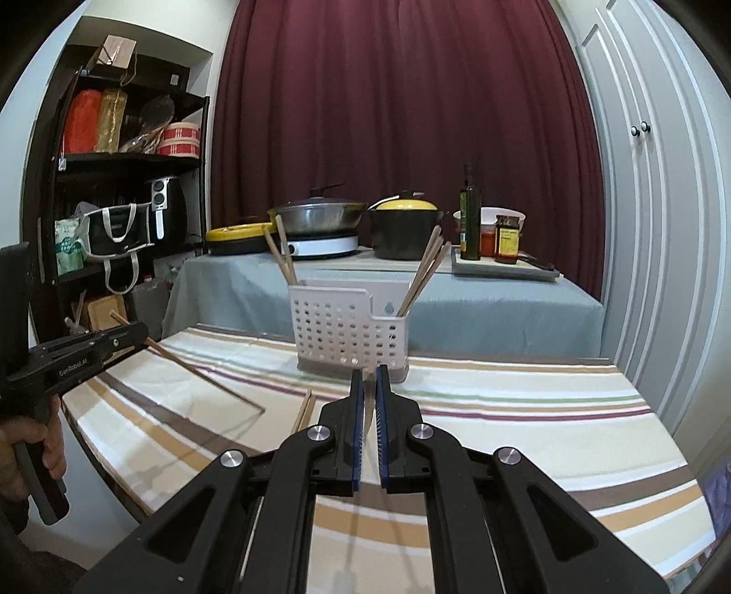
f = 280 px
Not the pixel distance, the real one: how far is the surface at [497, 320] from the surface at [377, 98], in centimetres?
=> 106.3
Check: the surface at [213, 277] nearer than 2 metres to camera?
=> yes
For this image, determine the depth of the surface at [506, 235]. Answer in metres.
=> 0.649
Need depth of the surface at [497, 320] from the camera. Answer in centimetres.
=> 57.5
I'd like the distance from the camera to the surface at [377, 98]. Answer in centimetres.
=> 98.0
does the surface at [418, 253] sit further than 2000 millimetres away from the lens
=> no
